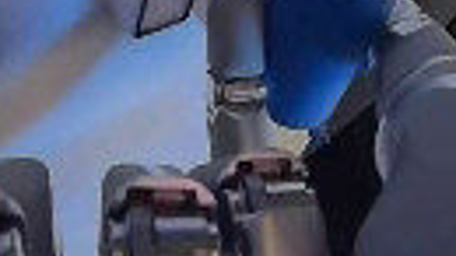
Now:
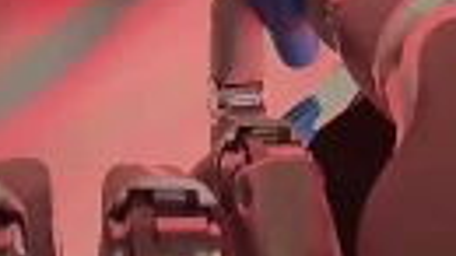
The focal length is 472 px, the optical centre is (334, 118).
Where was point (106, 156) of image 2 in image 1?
out of view
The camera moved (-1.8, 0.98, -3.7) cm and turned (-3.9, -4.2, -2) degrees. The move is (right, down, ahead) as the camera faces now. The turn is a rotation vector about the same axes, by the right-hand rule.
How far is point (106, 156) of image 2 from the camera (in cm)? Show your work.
Match in image 1: out of view, so can't triangulate
Estimated depth ≈ 19.0 cm
